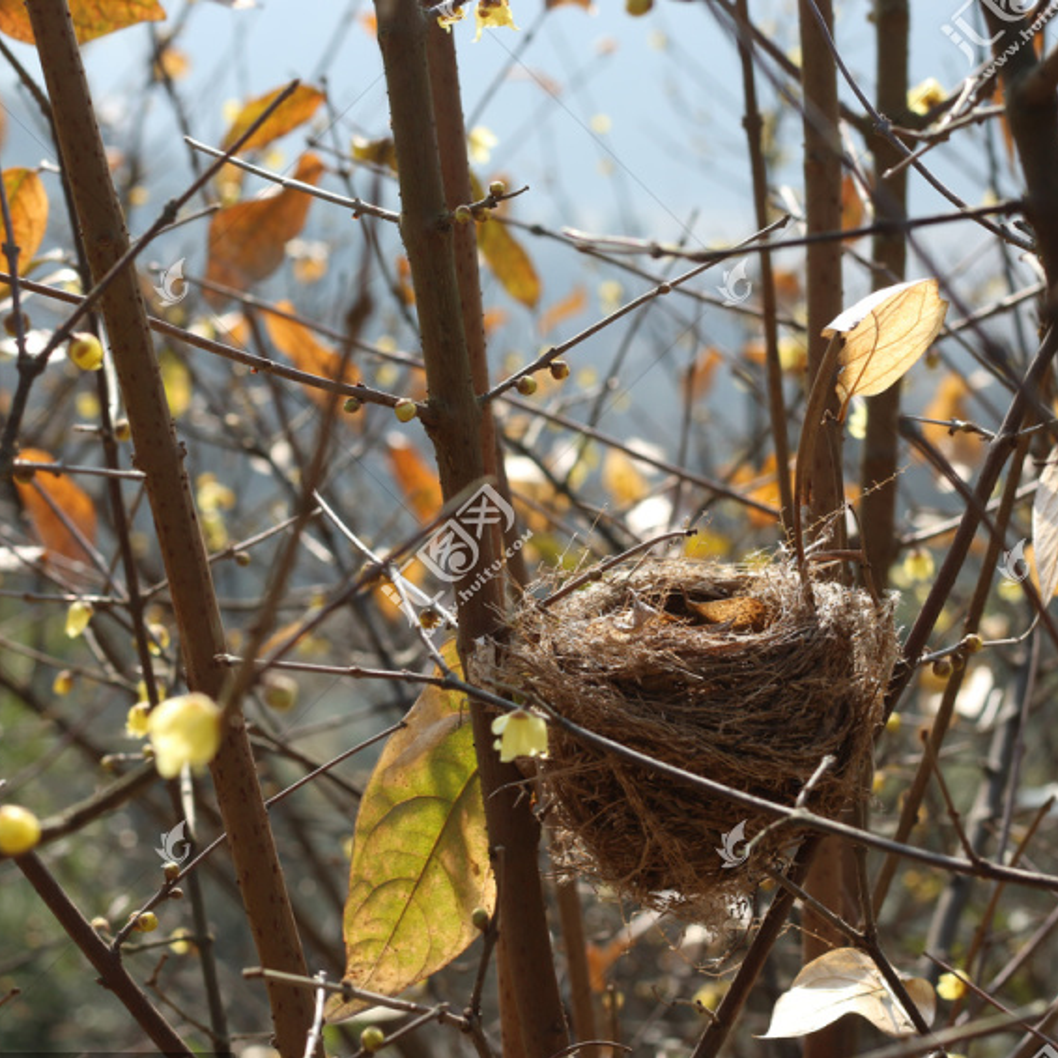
Prompt: Would you say the dead leaf on branch at (417, 855) is wider than 4 in? Reply YES or NO.
Response: NO

Prompt: Let me know the depth of the dead leaf on branch at (417, 855). Answer in a sentence.
Response: From the look of it, the dead leaf on branch at (417, 855) is 18.5 in from the camera.

